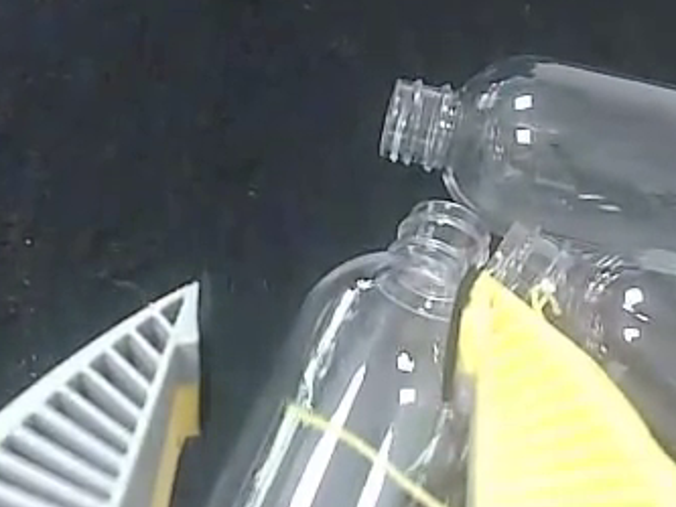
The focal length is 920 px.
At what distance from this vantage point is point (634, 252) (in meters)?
0.20

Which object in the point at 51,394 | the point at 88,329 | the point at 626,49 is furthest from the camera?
the point at 626,49

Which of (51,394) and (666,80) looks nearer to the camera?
(51,394)

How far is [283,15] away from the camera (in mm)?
247

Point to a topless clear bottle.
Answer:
(362, 400)

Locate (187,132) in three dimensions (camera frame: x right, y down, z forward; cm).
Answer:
(-3.7, -2.9, 22.3)

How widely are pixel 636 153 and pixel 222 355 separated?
100 millimetres

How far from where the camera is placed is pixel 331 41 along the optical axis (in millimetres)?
244

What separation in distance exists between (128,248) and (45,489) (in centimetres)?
11.2

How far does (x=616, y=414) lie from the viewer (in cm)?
11.2

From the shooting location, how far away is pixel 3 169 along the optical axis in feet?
0.69

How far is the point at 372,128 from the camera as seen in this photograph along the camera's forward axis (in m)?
0.23

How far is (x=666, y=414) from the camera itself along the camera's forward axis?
0.578ft

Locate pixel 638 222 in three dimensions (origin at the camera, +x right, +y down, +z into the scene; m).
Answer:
(0.064, -0.007, 0.199)

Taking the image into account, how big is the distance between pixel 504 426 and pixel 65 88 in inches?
6.08

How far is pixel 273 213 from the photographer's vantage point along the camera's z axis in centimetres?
21.5

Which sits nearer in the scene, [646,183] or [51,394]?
[51,394]
